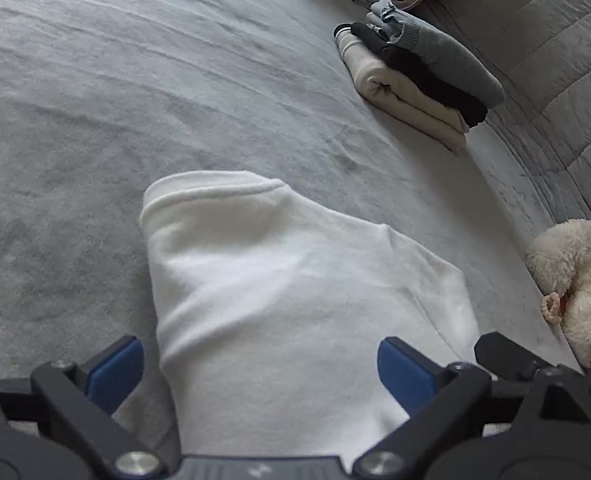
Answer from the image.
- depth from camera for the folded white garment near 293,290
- approx. 16.7 cm
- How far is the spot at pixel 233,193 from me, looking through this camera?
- approx. 18.6 cm
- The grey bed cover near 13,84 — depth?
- approx. 19.3 cm
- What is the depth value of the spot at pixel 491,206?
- approx. 53.9 cm
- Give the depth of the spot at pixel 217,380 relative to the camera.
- approx. 13.2 cm
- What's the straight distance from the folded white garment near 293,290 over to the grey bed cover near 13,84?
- approx. 20.0 cm
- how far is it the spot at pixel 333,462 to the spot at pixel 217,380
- approx. 7.7 cm
